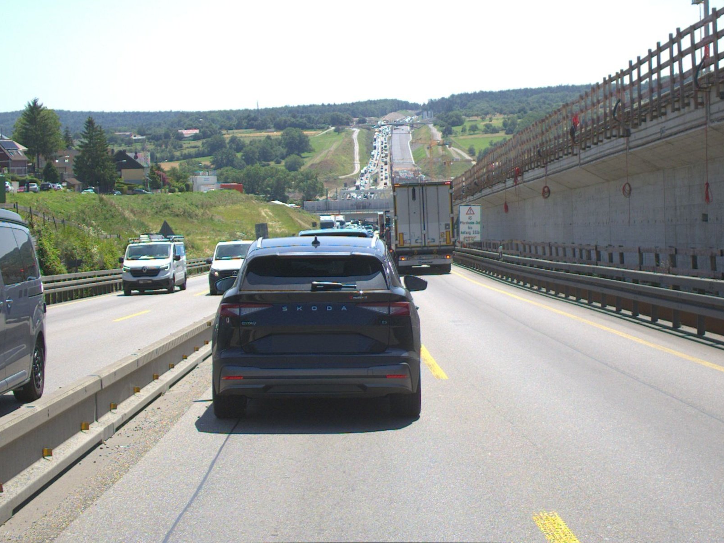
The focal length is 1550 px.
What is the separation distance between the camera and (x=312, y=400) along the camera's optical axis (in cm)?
1260

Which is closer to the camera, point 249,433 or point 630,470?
point 630,470

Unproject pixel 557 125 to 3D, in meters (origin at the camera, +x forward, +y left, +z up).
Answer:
(63.43, -8.02, 5.95)

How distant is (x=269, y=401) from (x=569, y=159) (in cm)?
4934

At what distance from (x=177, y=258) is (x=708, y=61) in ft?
92.6

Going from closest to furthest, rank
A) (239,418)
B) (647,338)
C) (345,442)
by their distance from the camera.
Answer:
(345,442), (239,418), (647,338)

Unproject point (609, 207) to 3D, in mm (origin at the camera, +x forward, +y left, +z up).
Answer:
(57410, -9177, 2355)

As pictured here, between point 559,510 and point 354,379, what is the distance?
3672 millimetres

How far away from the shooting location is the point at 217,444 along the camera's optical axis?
12.0 metres

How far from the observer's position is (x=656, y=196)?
155 ft

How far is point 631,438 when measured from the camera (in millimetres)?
12224

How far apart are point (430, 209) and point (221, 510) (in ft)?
191

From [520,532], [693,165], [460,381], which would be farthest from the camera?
[693,165]

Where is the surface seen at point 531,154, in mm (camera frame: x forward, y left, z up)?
(74241, -8092, 5556)

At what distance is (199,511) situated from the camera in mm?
8924

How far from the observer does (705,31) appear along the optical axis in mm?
34272

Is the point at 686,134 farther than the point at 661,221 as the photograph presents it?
No

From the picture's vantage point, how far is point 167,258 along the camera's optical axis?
191ft

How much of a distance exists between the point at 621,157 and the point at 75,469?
1540 inches

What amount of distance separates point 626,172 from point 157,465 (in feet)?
137

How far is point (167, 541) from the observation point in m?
8.02

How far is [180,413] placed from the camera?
14192mm

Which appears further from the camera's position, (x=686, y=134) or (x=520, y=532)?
(x=686, y=134)
